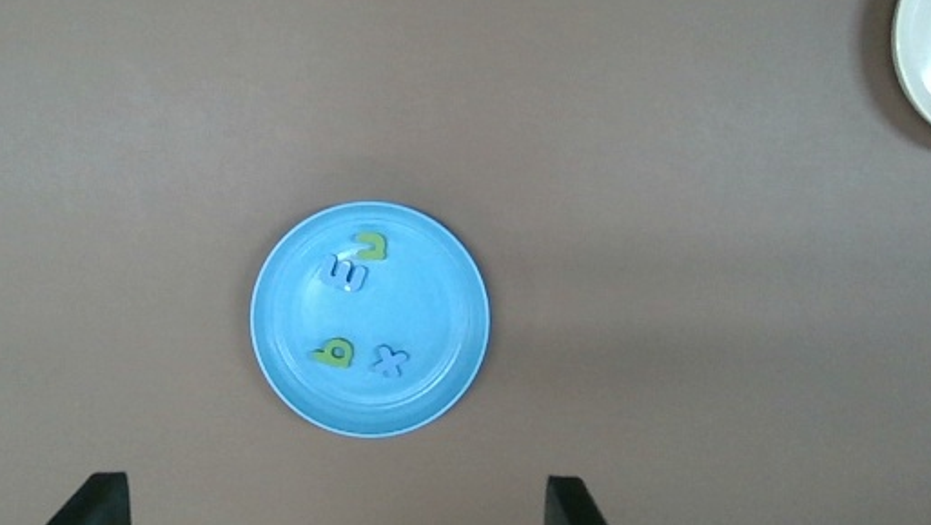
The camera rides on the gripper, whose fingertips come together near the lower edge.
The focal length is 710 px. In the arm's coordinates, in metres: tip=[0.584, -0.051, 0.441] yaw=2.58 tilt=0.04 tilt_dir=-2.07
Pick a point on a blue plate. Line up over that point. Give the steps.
Blue plate: at (369, 306)
Going straight down, the gripper lands at: (372, 298)
Gap right in the image ≈ -0.003 m
Gap up in the image ≈ -0.007 m
Image right, in the arm's axes = (cos(yaw), sin(yaw)) = (cos(2.58), sin(2.58)) = (-0.846, 0.533)
Image up, in the arm's axes = (-sin(yaw), cos(yaw)) = (-0.533, -0.846)
Move = gap right × image right + gap up × image up = -0.003 × (-0.846, 0.533) + (-0.007) × (-0.533, -0.846) = (0.006, 0.004) m
Goal = tip + move = (0.584, -0.051) + (0.006, 0.004) = (0.590, -0.047) m
Distance to move = √(0.006² + 0.004²) = 0.007 m
Already lined up (within 0.02 m)? 0.007 < 0.02, so yes
